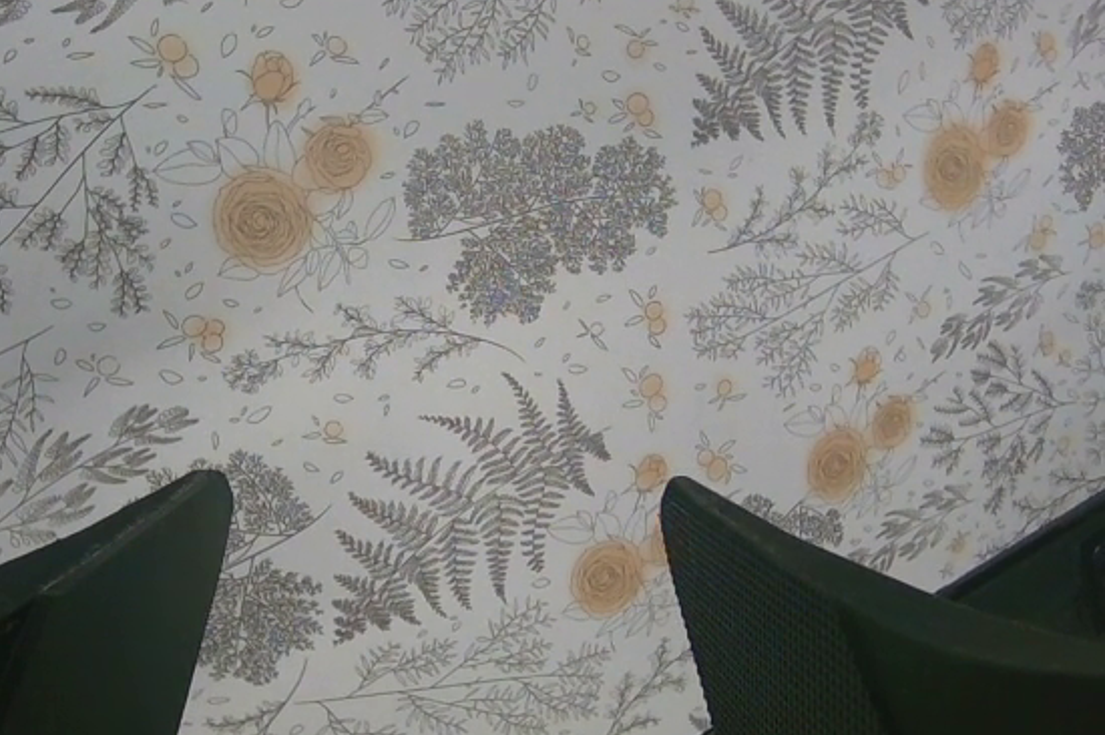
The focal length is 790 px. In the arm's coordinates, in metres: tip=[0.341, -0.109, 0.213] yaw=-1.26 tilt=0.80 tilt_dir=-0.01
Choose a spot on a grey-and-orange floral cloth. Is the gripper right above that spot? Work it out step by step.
Grey-and-orange floral cloth: at (485, 207)
Where the gripper would land: (298, 380)
Offset right in the image ≈ 0.082 m
Offset up in the image ≈ 0.075 m
Image right, in the arm's axes = (cos(yaw), sin(yaw)) = (cos(-1.26), sin(-1.26)) = (0.306, -0.952)
Image up, in the arm's axes = (-sin(yaw), cos(yaw)) = (0.952, 0.306)
Move = offset right × image right + offset up × image up = 0.082 × (0.306, -0.952) + 0.075 × (0.952, 0.306) = (0.096, -0.055) m
Goal = tip + move = (0.341, -0.109) + (0.096, -0.055) = (0.437, -0.164) m
Length of the move = √(0.096² + (-0.055)²) = 0.111 m
Lined up (within 0.02 m)? 0.111 ≥ 0.02, so no
